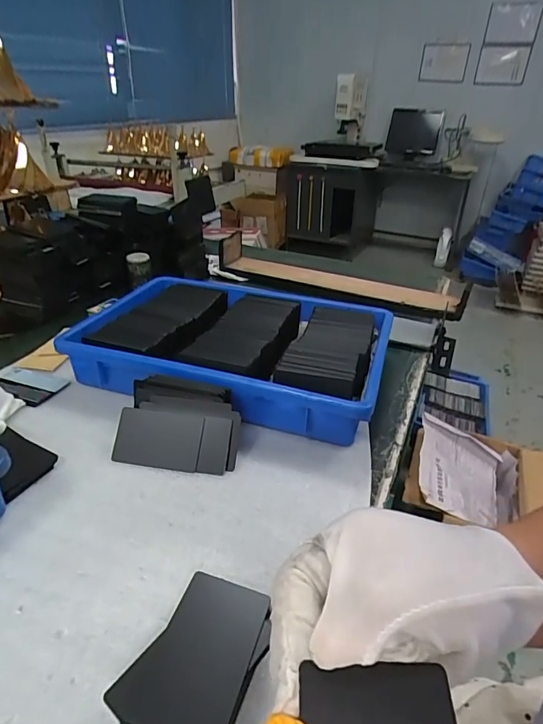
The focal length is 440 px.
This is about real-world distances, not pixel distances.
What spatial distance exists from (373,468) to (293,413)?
9.5 cm

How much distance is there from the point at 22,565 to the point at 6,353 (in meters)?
0.37

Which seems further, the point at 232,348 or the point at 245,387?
the point at 232,348

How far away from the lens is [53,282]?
2.090 ft

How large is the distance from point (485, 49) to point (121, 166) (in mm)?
1799

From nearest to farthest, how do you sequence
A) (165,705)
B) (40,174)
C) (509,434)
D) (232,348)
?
(165,705)
(232,348)
(40,174)
(509,434)

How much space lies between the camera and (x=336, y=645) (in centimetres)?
15.4

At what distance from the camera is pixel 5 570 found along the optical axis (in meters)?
0.33

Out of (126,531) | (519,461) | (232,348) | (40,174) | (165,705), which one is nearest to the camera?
(165,705)

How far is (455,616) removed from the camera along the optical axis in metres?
0.16

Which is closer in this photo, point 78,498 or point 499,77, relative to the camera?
point 78,498

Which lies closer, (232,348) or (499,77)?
(232,348)

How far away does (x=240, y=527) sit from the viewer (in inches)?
14.36

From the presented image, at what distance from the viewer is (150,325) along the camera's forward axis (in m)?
0.55

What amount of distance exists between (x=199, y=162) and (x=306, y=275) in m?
1.44

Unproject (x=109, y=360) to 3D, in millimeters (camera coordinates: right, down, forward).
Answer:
(-179, -2, 479)

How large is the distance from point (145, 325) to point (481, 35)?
2.37 meters

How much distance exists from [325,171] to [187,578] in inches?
102.90

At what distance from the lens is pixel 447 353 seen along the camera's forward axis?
2.056 feet

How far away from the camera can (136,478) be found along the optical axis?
1.324ft

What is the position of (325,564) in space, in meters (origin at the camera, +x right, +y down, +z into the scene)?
(0.022, 0.082, 0.177)

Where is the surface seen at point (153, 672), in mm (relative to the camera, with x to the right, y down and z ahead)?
(-66, 174, 244)

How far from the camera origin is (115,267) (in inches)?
28.89
